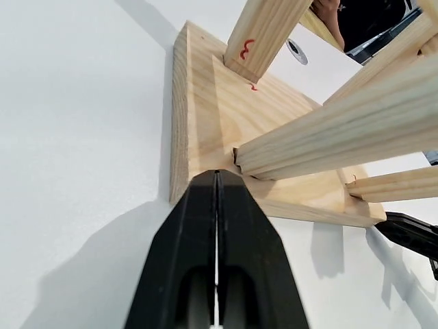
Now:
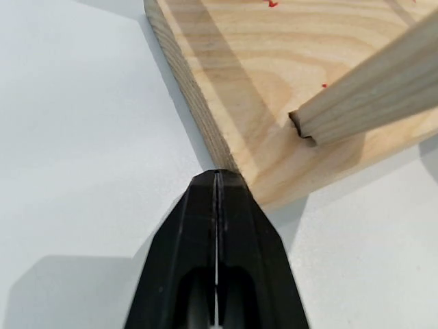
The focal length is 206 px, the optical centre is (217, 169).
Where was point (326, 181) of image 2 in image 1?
hidden
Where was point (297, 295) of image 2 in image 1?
on the gripper
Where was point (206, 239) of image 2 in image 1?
on the gripper
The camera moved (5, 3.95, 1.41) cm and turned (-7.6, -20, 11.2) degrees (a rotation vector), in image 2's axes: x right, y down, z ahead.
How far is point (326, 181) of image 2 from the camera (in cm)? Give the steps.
Match in image 1: hidden, so can't triangulate
Estimated depth ≈ 9.9 cm
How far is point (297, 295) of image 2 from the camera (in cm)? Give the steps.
Match in image 1: it moves with the camera, so can't triangulate
Estimated depth ≈ 5.1 cm
